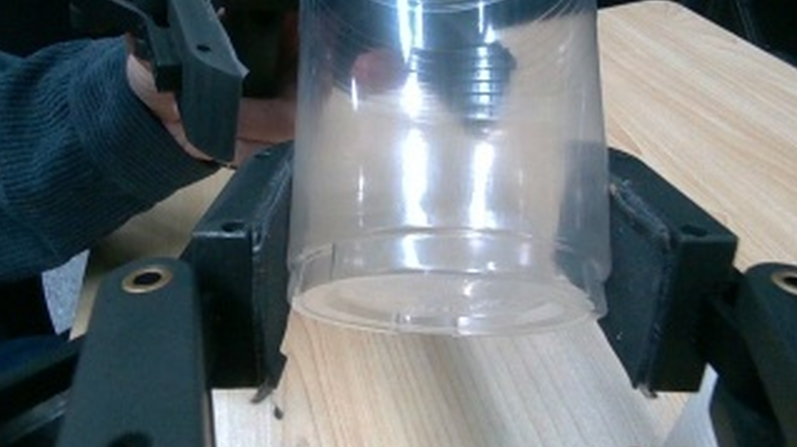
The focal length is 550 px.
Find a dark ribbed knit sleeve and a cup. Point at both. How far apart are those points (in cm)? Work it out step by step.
Dark ribbed knit sleeve: pixel (16, 153), depth ≈ 27.1 cm
Cup: pixel (450, 230), depth ≈ 7.2 cm
Gap across the image ≈ 19.3 cm
Depth gap = 27.1 - 7.2 = 19.9 cm
Straight-line distance = √(gap across the image² + depth gap²) = √(19.3² + 19.9²) = 27.7 cm
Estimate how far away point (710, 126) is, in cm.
42.6
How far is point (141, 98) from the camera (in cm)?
25.1
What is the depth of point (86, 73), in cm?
25.9
